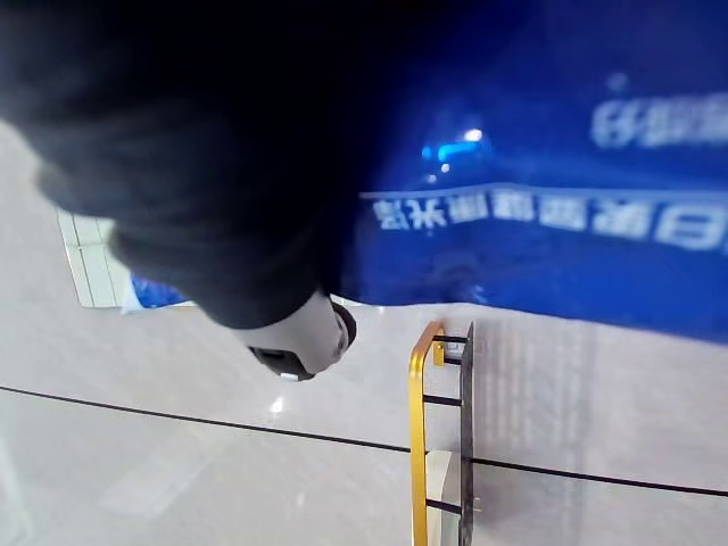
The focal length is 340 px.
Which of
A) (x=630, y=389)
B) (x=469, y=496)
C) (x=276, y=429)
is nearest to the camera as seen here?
(x=630, y=389)

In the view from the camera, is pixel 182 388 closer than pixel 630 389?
No

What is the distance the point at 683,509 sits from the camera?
336 millimetres

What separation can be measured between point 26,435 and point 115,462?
0.561 ft

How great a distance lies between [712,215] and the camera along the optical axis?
1.90 inches

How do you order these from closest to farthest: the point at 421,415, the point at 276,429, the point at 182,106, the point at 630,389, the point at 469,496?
the point at 182,106
the point at 421,415
the point at 630,389
the point at 469,496
the point at 276,429

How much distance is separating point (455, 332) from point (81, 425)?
1.843 feet

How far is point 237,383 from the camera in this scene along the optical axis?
451mm

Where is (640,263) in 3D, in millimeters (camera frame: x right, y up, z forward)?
(47, 4, 56)

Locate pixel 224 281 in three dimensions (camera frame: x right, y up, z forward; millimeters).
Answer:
(-25, 1, 68)

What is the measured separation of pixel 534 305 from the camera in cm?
7.0

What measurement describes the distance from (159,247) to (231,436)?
0.471 metres

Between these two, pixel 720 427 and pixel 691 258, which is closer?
pixel 691 258

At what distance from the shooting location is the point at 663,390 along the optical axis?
0.324 metres

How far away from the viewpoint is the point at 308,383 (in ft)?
1.417

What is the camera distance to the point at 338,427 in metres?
0.436

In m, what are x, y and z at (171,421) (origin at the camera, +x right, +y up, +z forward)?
(-0.254, -0.190, 0.479)

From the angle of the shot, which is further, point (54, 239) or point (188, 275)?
point (54, 239)

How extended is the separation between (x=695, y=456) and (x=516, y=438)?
0.160m

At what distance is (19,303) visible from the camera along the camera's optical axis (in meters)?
0.505

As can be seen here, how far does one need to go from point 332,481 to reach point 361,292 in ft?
1.462

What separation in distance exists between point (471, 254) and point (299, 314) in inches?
1.61

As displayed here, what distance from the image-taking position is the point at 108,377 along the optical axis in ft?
1.607
